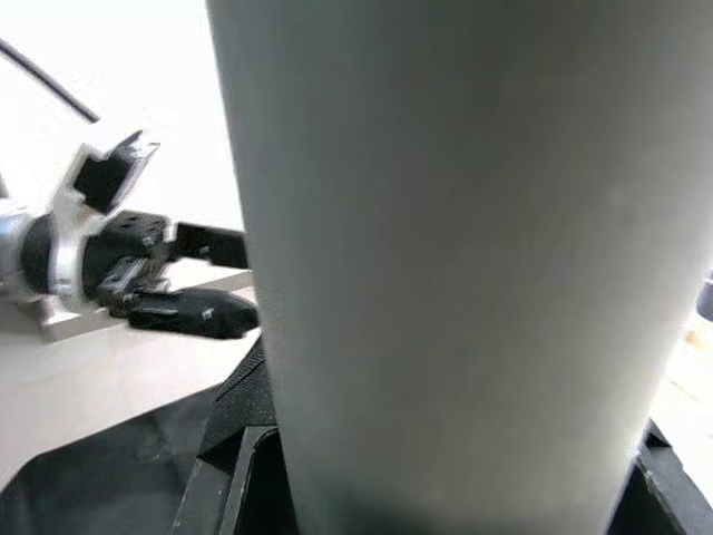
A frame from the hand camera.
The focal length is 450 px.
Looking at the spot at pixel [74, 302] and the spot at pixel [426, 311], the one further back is the spot at pixel [74, 302].
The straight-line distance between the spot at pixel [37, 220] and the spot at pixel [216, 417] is 0.209 m.
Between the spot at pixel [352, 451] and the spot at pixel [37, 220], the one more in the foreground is the spot at pixel [352, 451].
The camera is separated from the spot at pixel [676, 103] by 0.032 m.
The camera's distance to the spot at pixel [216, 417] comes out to 0.071 m.
